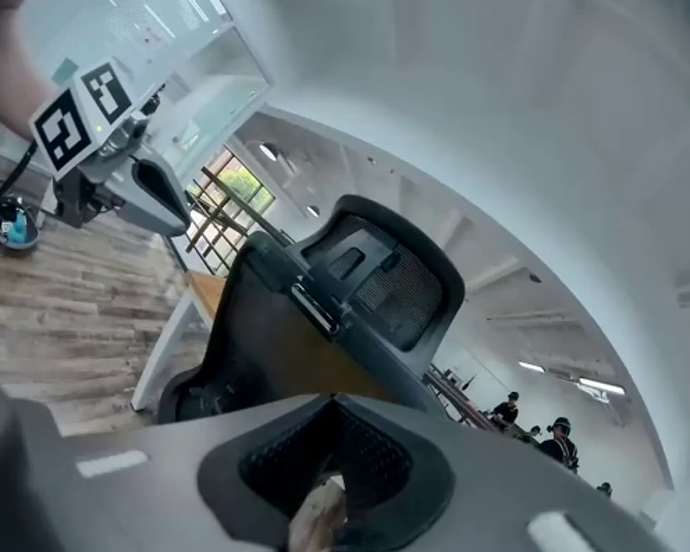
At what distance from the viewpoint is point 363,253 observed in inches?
11.24

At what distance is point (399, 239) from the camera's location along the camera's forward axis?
1.031 feet

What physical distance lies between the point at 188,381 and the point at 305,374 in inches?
16.28

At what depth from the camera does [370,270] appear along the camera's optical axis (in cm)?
27.5

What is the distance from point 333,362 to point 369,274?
0.508 ft

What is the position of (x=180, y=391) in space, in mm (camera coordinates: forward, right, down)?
(464, -486, 336)

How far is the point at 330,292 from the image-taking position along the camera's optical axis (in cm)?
26.7

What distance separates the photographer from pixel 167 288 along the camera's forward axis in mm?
1560

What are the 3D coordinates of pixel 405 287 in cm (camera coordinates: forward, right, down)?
(32.1, 9.4, 1.7)

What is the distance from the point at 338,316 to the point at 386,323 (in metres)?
0.095

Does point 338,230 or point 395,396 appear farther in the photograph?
point 338,230

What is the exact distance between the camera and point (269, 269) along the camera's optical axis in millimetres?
356

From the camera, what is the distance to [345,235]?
37.4cm

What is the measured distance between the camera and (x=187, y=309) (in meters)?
0.574

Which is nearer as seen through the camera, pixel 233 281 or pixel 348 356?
pixel 348 356

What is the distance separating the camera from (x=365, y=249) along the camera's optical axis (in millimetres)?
288

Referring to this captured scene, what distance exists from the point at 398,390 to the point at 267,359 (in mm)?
274

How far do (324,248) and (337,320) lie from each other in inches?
6.86

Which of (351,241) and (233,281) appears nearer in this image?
(351,241)

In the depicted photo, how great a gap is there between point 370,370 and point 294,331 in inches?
6.28

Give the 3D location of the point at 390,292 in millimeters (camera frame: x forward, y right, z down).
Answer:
(324, 71, 26)
